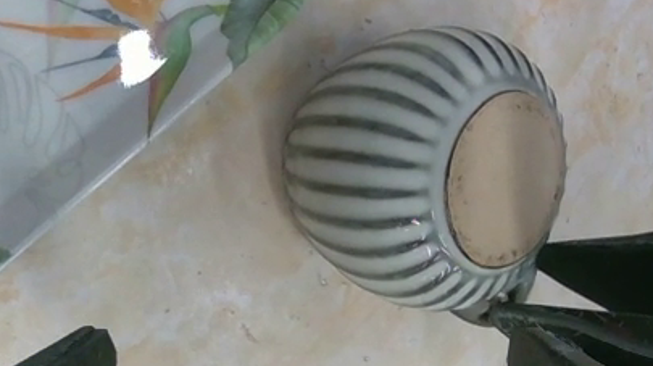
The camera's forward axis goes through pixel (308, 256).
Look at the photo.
Query: Hey, could you tell me where the grey striped mug sits relative to the gripper camera? Give me x, y, z in inches, with the axes defined as x right, y down, z forward.
Result: (1.4, -1.3, 8.5)
